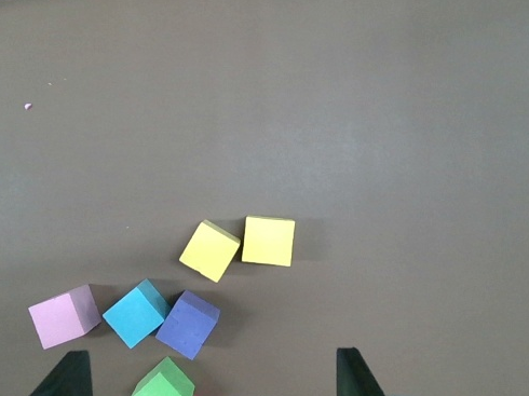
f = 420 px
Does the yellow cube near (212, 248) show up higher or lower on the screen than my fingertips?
The yellow cube near (212, 248) is higher in the photo.
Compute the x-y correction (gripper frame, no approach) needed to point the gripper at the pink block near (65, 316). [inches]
The sideways and vertical offset from the gripper's axis to the pink block near (65, 316) is 8.5 inches to the left and 5.2 inches down.
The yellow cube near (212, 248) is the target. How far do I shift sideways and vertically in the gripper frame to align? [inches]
In the end effector's frame, pointing the fingers straight at the yellow cube near (212, 248) calls for a shift of 1.0 inches to the left and 1.7 inches down.
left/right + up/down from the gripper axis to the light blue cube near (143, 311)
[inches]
It's 4.6 inches to the left and 5.0 inches down in the gripper's frame.
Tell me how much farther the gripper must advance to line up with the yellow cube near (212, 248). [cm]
37.7 centimetres along the approach axis.
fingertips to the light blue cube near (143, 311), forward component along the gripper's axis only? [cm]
Roughly 37.3 centimetres ahead of the tips.
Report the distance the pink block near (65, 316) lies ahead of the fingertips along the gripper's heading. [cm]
Something like 36.8 centimetres.
